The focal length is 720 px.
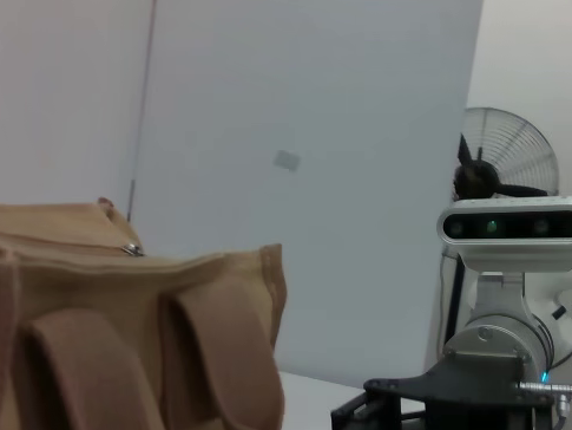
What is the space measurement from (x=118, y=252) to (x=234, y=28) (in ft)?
2.095

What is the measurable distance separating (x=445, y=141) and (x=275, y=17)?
25.5cm

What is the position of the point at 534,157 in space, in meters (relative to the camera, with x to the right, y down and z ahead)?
(0.892, -0.205, 2.604)

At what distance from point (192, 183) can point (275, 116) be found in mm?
139

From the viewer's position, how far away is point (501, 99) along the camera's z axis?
8.497 ft

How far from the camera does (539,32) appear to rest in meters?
2.533

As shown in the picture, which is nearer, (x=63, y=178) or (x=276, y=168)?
(x=63, y=178)

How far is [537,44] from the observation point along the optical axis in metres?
2.540

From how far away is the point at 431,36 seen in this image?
84.9 cm

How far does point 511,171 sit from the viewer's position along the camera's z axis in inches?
103.28

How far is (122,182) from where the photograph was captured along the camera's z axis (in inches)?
36.28

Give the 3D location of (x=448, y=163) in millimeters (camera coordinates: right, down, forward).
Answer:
(194, -61, 863)

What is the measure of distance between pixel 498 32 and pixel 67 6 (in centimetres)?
211.5

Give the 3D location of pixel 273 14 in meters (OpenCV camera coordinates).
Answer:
(-0.016, -0.244, 0.883)

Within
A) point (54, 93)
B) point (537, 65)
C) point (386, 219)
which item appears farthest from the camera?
point (537, 65)

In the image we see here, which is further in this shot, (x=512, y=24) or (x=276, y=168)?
(x=512, y=24)

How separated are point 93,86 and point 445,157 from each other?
41.6 cm

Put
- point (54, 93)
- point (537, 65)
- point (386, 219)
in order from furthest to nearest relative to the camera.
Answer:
point (537, 65), point (386, 219), point (54, 93)

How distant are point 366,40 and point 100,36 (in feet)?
1.006

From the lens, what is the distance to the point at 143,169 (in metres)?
0.940

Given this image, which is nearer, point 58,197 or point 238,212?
point 58,197

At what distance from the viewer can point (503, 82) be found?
2.581 meters

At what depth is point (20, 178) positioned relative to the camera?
71.2cm
